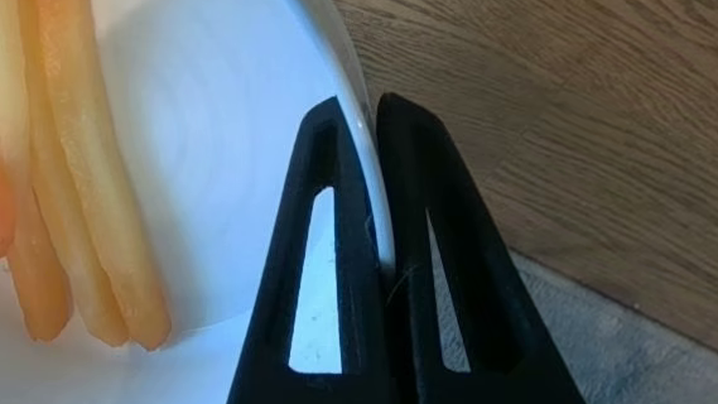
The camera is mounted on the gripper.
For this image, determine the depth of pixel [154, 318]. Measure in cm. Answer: 14.8 cm
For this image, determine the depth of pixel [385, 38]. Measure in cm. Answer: 55.5 cm
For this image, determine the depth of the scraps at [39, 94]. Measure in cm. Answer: 13.0 cm
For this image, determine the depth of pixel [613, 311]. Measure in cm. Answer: 69.6 cm
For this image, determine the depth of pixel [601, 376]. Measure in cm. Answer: 73.9 cm
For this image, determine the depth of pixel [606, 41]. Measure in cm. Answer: 55.9 cm
